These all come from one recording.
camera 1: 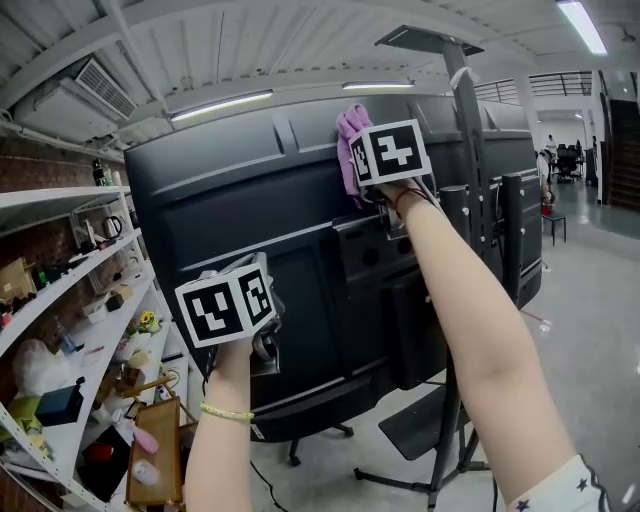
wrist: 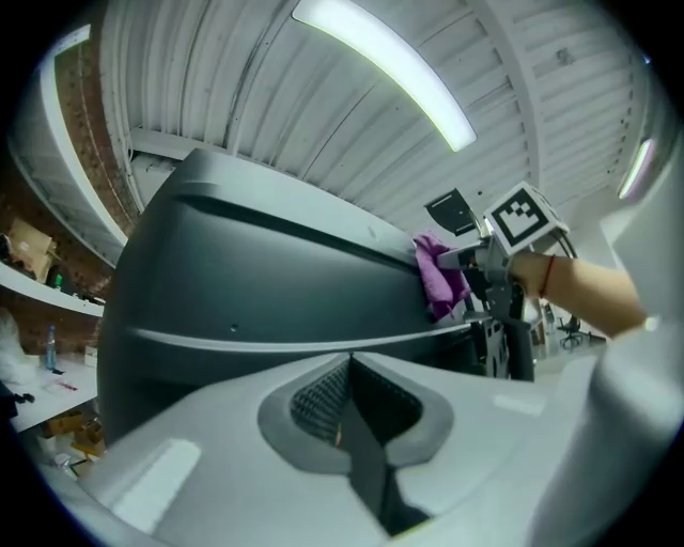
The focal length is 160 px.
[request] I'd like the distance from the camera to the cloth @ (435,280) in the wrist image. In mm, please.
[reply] 250 mm, roughly.
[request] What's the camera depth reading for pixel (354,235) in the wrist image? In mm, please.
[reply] Around 202 mm.
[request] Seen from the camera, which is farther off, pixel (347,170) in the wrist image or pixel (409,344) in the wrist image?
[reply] Pixel (347,170) in the wrist image, it's more distant.
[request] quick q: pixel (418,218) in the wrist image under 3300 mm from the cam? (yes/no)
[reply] yes
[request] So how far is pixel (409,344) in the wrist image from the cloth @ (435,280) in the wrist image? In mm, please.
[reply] 124 mm or so.
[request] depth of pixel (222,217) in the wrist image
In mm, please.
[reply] It's about 115 mm away.
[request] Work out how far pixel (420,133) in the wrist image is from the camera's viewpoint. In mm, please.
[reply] Looks like 1012 mm.
